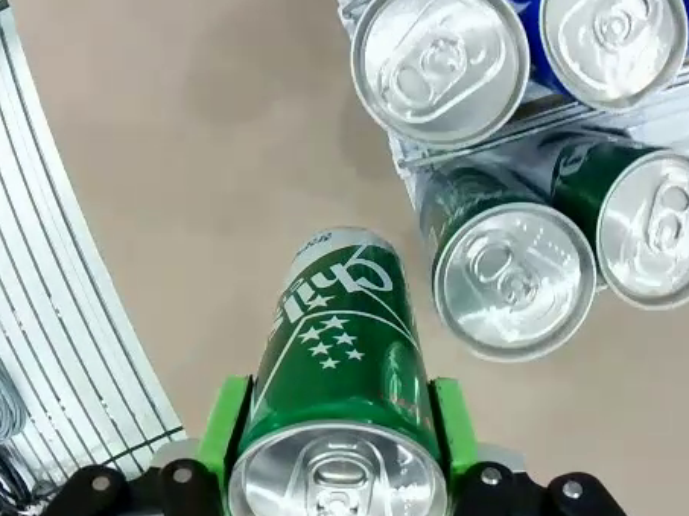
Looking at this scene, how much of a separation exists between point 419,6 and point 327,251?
3.34 inches

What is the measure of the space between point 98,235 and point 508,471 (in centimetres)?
30.3

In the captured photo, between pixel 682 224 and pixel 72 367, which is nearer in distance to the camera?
pixel 682 224

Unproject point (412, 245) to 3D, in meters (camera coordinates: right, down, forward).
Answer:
(0.039, -0.007, 0.311)

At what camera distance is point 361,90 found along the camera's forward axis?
153mm

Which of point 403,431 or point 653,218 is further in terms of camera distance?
point 653,218

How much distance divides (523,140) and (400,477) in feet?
0.72

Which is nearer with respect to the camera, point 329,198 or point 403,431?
point 403,431

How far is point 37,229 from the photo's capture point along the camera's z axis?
0.48 metres

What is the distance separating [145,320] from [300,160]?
148 millimetres

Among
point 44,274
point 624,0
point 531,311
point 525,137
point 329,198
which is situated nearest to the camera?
point 624,0

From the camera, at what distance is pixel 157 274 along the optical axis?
333 millimetres

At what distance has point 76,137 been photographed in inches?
12.30

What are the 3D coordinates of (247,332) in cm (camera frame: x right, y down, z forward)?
(-6.1, 4.7, 33.8)

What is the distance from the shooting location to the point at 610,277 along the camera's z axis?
0.16 metres

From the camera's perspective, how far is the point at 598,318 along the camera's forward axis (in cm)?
31.1

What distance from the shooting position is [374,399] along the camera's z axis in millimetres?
110

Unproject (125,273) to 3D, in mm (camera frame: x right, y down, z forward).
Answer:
(-141, 10, 335)

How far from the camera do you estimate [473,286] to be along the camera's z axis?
16.8 centimetres

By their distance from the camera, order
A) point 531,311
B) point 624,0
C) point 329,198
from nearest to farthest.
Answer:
point 624,0, point 531,311, point 329,198

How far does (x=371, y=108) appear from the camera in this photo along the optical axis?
155mm

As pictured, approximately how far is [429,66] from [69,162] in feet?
0.86

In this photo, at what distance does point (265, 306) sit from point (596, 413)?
0.23m
